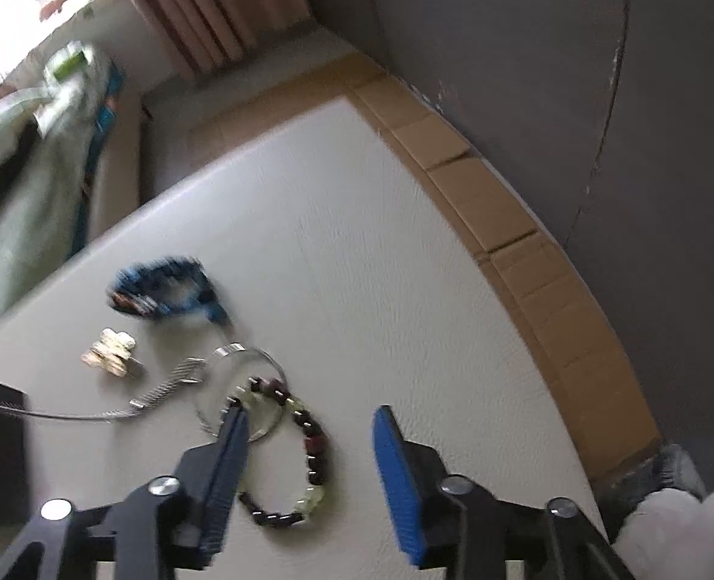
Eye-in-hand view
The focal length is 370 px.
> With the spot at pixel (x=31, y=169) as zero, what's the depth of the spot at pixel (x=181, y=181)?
Approx. 533 mm
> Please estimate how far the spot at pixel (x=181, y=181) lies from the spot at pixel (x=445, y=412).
Approx. 1115 mm
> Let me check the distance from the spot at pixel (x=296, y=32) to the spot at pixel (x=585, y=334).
Approx. 1559 mm
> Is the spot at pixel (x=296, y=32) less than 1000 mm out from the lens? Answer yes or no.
No
